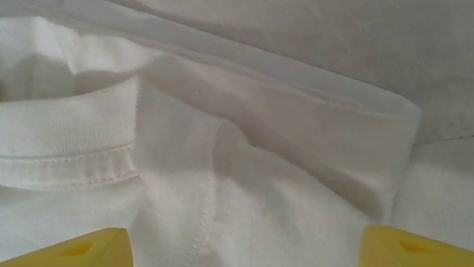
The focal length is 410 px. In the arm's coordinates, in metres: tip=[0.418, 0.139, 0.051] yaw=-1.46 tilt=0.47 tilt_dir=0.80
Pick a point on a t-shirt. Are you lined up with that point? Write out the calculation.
T-shirt: pixel (222, 187)
Where the gripper would land: (267, 214)
Gap right in the image ≈ -0.013 m
Gap up in the image ≈ 0.007 m
Image right, in the arm's axes = (cos(yaw), sin(yaw)) = (cos(-1.46), sin(-1.46)) = (0.111, -0.994)
Image up, in the arm's axes = (-sin(yaw), cos(yaw)) = (0.994, 0.111)
Move = gap right × image right + gap up × image up = -0.013 × (0.111, -0.994) + 0.007 × (0.994, 0.111) = (0.006, 0.014) m
Goal = tip + move = (0.418, 0.139) + (0.006, 0.014) = (0.424, 0.153) m
Distance to move = √(0.006² + 0.014²) = 0.015 m
Lined up (within 0.02 m)? 0.015 < 0.02, so yes
